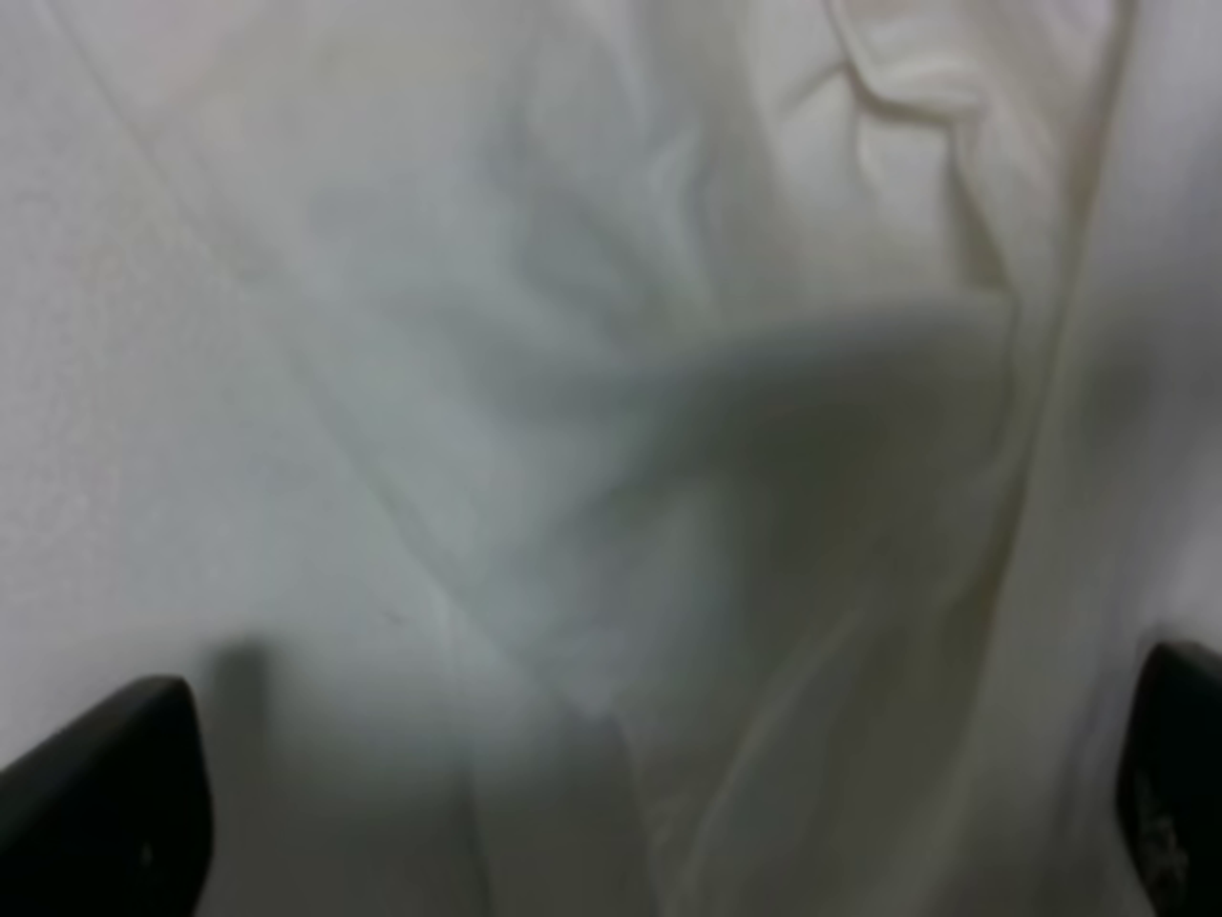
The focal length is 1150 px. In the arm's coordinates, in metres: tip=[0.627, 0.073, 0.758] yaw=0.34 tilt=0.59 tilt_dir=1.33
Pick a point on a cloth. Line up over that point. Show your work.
Cloth: pixel (631, 381)
Spot straight below the gripper: (597, 722)
Gap right in the image ≈ 0.003 m
Gap up in the image ≈ 0.041 m
Image right, in the arm's axes = (cos(yaw), sin(yaw)) = (cos(0.34), sin(0.34)) = (0.943, 0.333)
Image up, in the arm's axes = (-sin(yaw), cos(yaw)) = (-0.333, 0.943)
Move = gap right · image right + gap up · image up = 0.003 · (0.943, 0.333) + 0.041 · (-0.333, 0.943) = (-0.011, 0.040) m
New position = tip + move = (0.627, 0.073) + (-0.011, 0.040) = (0.616, 0.113) m
Length of the move = √((-0.011)² + 0.040²) = 0.041 m
Lined up before moving (within 0.02 m)? 0.041 ≥ 0.02, so no
